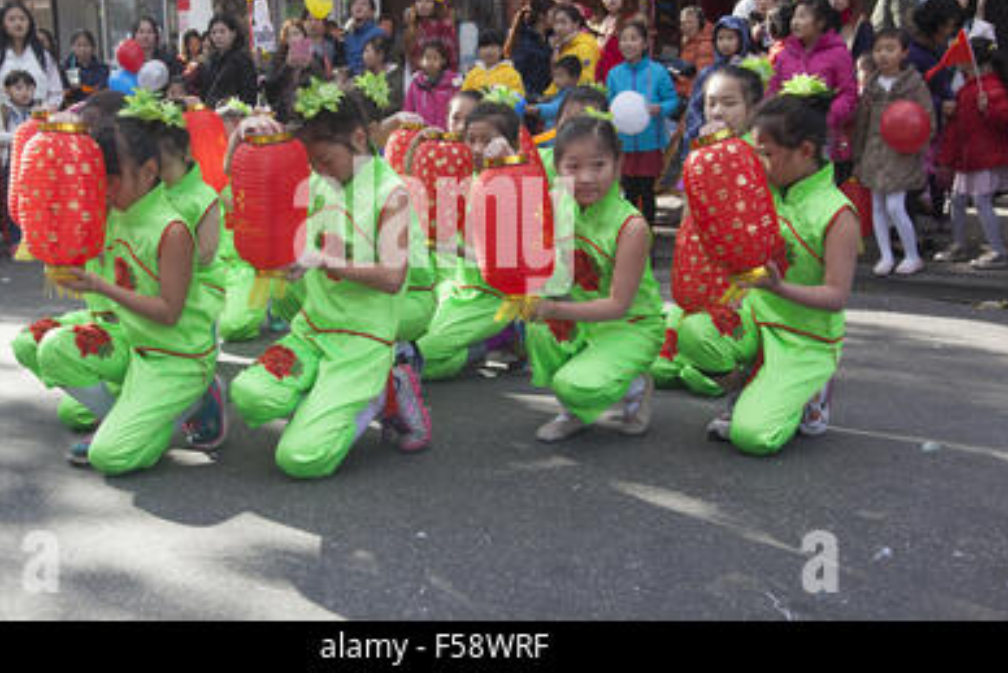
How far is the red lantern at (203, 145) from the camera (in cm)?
451.6
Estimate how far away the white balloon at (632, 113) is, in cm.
486.1
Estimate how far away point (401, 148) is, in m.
4.457
